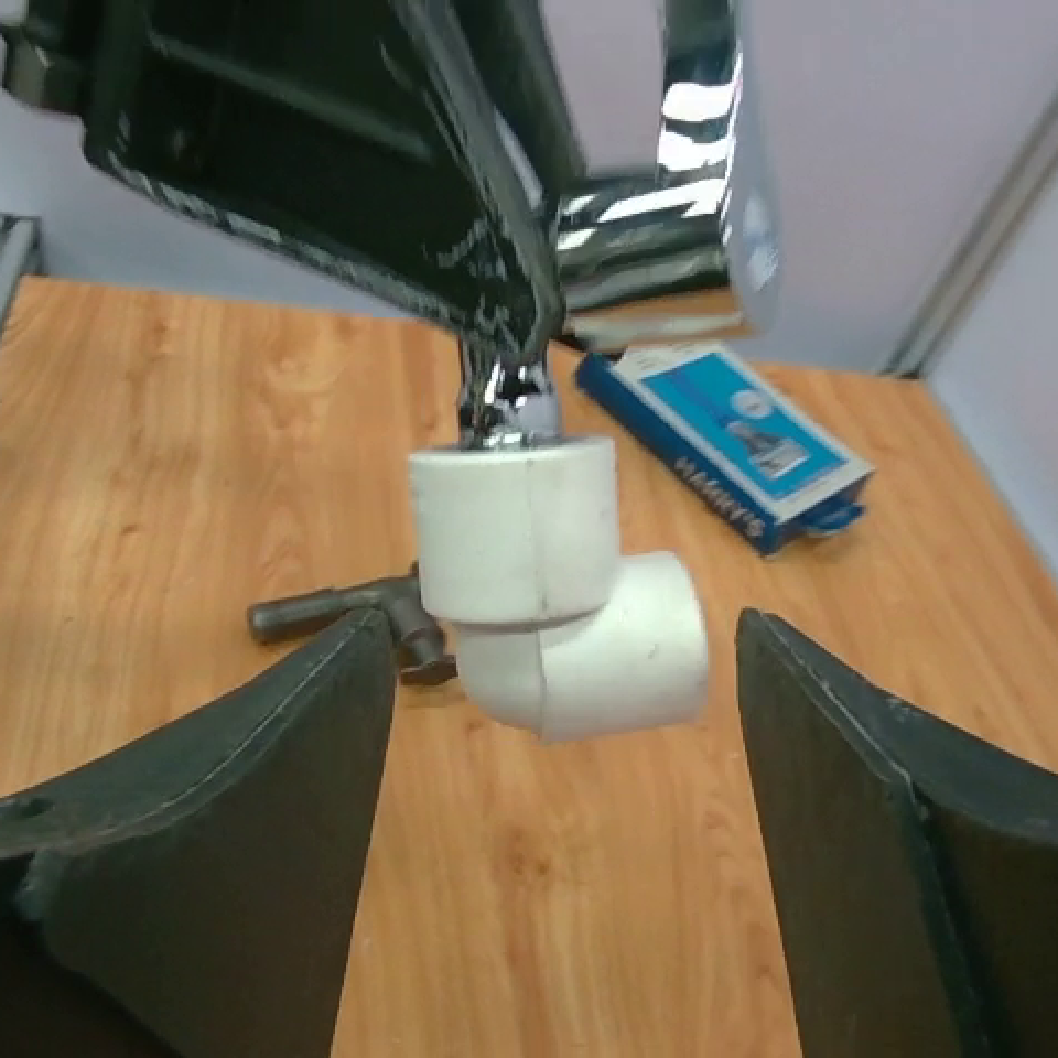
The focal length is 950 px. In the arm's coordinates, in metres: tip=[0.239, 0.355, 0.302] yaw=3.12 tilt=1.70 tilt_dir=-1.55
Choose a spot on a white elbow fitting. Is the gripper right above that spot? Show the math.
White elbow fitting: at (574, 618)
Going straight down, the gripper lands at: (509, 701)
Error right in the image ~ 0.008 m
Error up in the image ~ 0.010 m
Image right, in the arm's axes = (cos(yaw), sin(yaw)) = (cos(3.12), sin(3.12)) = (-1.000, 0.022)
Image up, in the arm's axes = (-sin(yaw), cos(yaw)) = (-0.022, -1.000)
Move = error right * image right + error up * image up = 0.008 * (-1.000, 0.022) + 0.010 * (-0.022, -1.000) = (-0.008, -0.010) m
New position = tip + move = (0.239, 0.355) + (-0.008, -0.010) = (0.231, 0.345) m
Distance to move = sqrt((-0.008)**2 + (-0.010)**2) = 0.013 m
Lined up (within 0.02 m)? 0.013 < 0.02, so yes
